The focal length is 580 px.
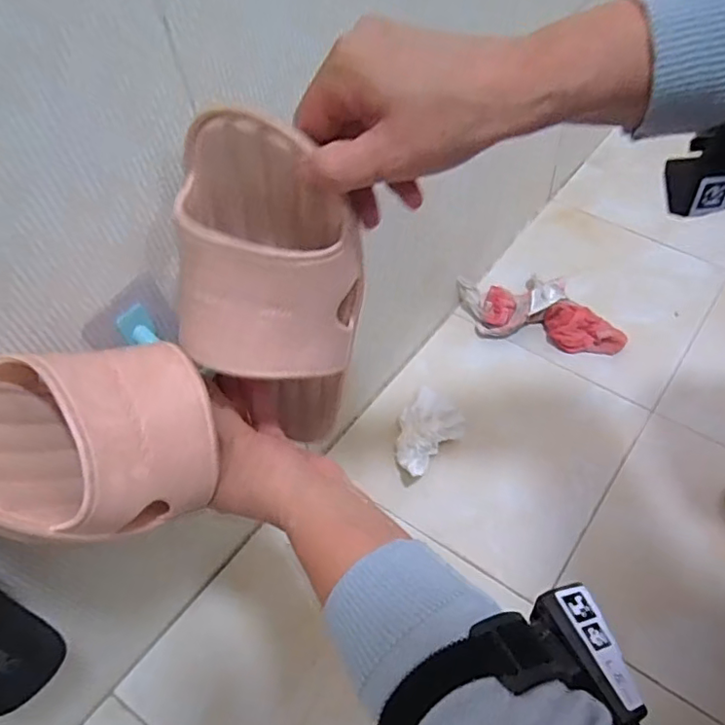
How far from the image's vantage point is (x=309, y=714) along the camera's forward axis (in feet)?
1.738

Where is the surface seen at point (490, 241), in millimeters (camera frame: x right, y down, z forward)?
(230, -202, 1023)

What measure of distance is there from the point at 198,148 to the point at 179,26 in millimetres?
69

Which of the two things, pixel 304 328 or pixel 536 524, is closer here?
pixel 304 328

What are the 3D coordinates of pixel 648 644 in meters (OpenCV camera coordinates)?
(0.293, 0.289, 0.534)

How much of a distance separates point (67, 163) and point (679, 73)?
300mm

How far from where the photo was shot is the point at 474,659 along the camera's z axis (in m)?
0.231

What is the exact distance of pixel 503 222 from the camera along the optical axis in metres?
1.003

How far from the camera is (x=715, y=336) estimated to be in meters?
0.761

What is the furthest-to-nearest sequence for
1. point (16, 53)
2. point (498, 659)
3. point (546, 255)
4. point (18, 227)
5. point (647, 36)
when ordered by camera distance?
1. point (546, 255)
2. point (18, 227)
3. point (16, 53)
4. point (647, 36)
5. point (498, 659)

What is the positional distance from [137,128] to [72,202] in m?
0.054

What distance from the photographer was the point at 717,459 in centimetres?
65.4

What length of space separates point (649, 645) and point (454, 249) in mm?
701

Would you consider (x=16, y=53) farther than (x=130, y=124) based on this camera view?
No

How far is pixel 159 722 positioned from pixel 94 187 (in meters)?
0.474

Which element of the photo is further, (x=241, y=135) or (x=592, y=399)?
(x=592, y=399)

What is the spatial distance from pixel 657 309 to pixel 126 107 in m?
0.716

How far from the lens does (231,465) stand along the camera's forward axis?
36.2cm

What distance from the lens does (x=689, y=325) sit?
0.776 m

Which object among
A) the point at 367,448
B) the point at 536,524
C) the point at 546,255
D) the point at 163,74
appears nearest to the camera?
the point at 163,74

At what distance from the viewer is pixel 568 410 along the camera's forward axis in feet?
2.374

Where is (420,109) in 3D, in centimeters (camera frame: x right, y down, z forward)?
(2.9, -11.3, 28.0)

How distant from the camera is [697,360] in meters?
0.742
